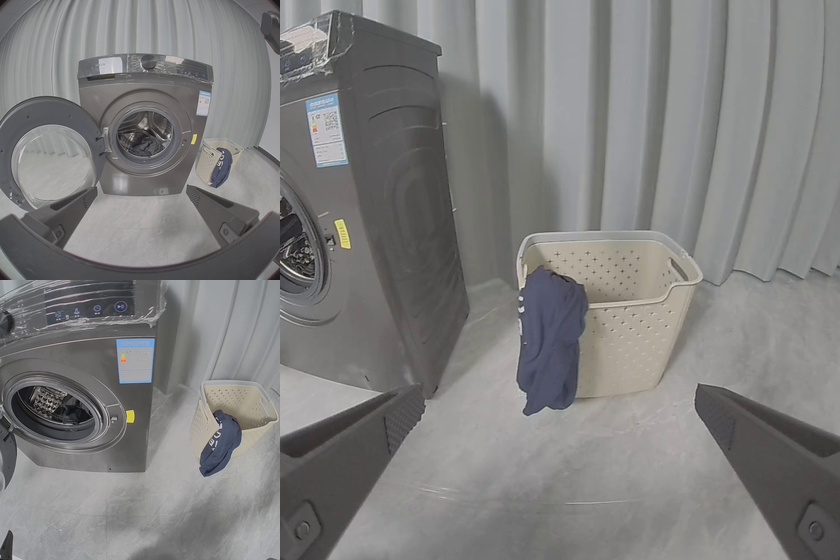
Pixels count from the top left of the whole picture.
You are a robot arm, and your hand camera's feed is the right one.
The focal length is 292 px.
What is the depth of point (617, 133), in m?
0.892
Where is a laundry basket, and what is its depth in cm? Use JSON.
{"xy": [643, 304], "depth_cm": 55.0}
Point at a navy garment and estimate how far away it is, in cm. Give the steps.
Position in the image: (551, 338)
Edges: (520, 340), (579, 342)
Span in pixels = sqrt((579 - 520)^2 + (342 - 340)^2) = 59 px
Physical span: about 10.7 cm
Distance = focal length * physical span / span in pixels = 292 * 10.7 / 59 = 53.0 cm
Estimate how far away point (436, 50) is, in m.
0.625
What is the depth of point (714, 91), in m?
0.786
